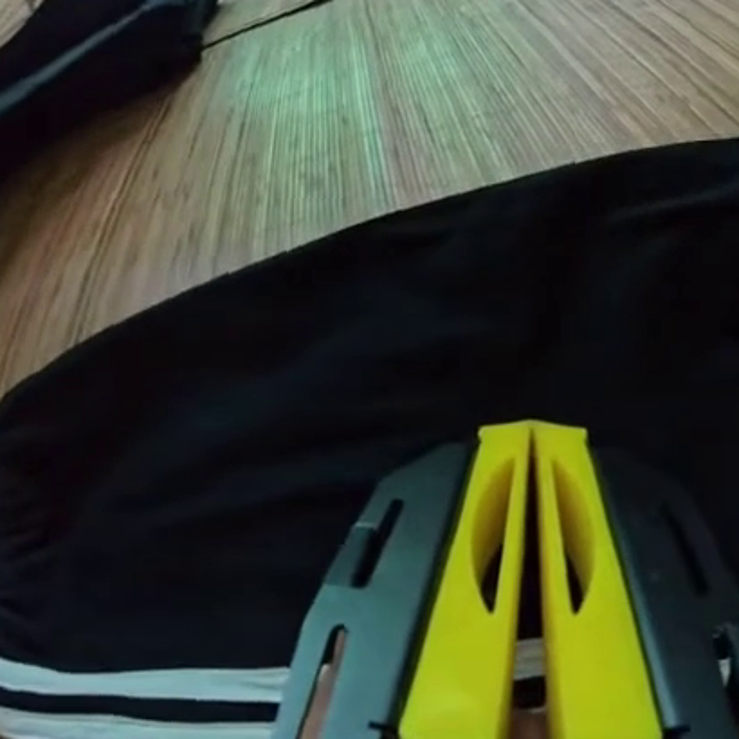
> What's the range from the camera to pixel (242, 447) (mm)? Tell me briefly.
The depth of pixel (242, 447) is 204 mm.
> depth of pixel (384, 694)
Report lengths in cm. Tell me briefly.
Seen from the camera, pixel (384, 694) lies at a depth of 6 cm.
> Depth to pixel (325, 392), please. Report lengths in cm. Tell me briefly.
Pixel (325, 392) sits 20 cm from the camera.
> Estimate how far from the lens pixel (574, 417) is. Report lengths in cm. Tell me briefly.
Pixel (574, 417) sits 16 cm from the camera.
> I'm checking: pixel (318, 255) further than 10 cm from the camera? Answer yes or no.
yes
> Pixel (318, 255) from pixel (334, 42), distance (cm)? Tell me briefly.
The distance of pixel (318, 255) from pixel (334, 42) is about 37 cm.
